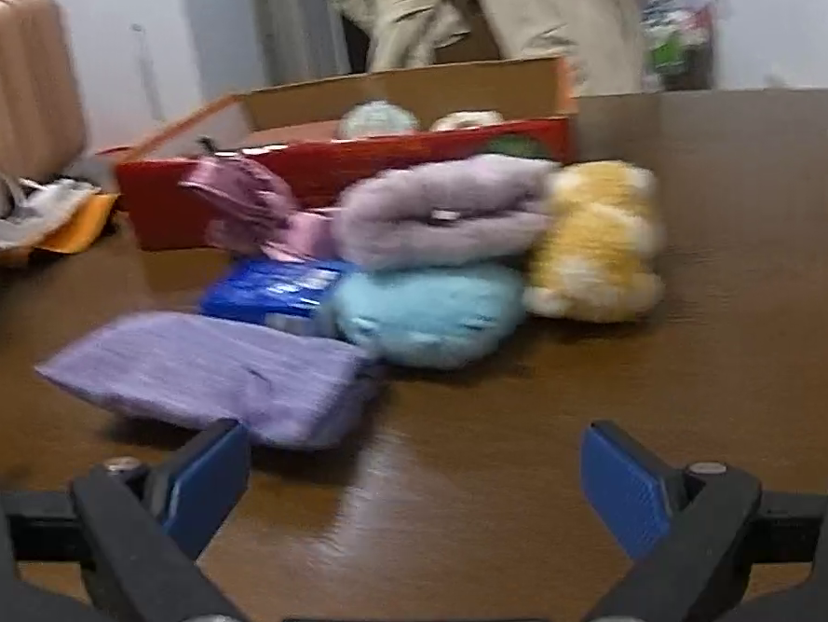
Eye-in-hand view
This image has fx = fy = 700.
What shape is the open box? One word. Rectangular
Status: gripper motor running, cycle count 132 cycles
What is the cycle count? 132 cycles
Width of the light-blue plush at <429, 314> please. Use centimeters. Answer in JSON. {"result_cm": 4.4}
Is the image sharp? No, the image looks somewhat blurry.
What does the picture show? A gripper faces a brown table with several soft, colourful items in front of an open red box.
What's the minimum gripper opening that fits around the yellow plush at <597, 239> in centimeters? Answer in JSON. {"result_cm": 5.9}
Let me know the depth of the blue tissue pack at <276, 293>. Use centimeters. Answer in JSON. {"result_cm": 34.8}
